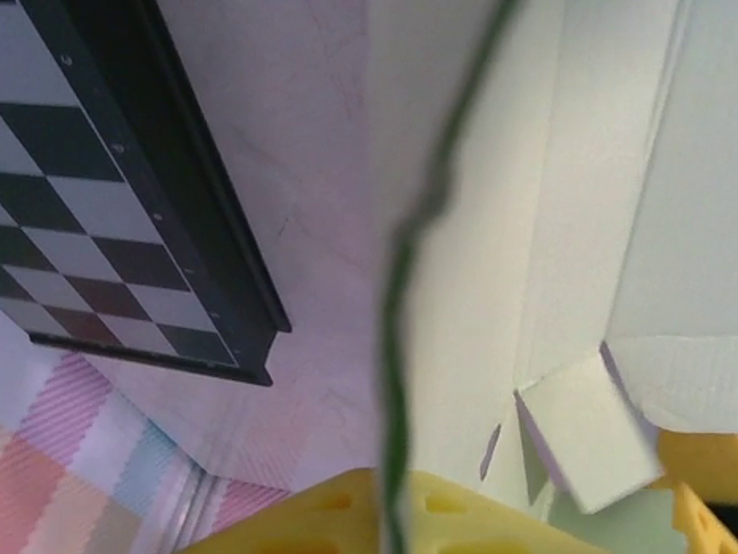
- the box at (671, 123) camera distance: 7 in
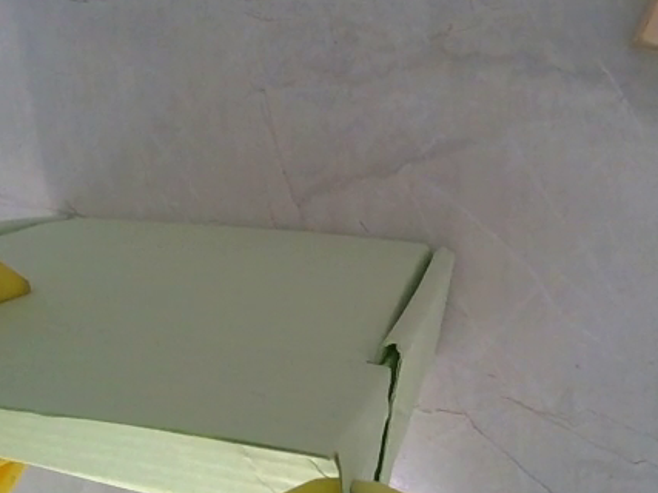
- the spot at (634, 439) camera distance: 8 in
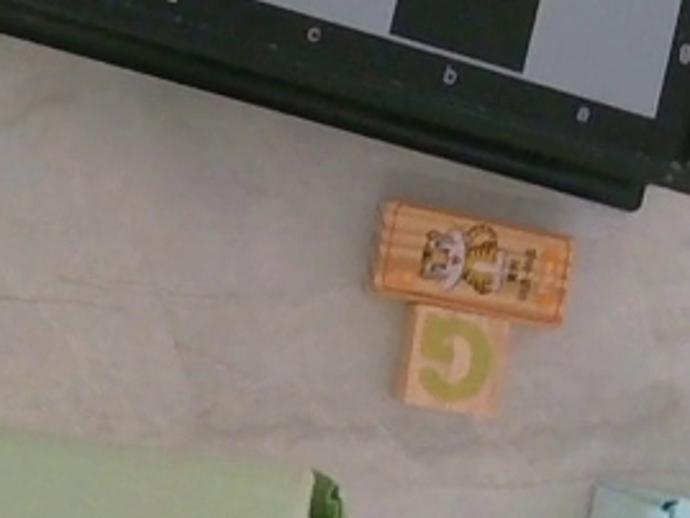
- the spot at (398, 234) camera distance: 12 in
